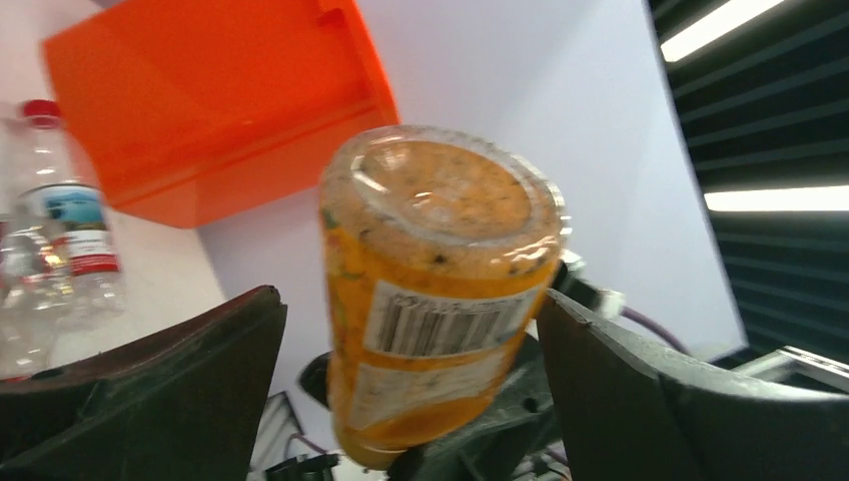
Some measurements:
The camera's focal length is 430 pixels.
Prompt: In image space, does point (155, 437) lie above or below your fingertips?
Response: below

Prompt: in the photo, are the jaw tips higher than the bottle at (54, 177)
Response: no

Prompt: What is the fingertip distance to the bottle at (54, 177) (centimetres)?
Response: 45.0

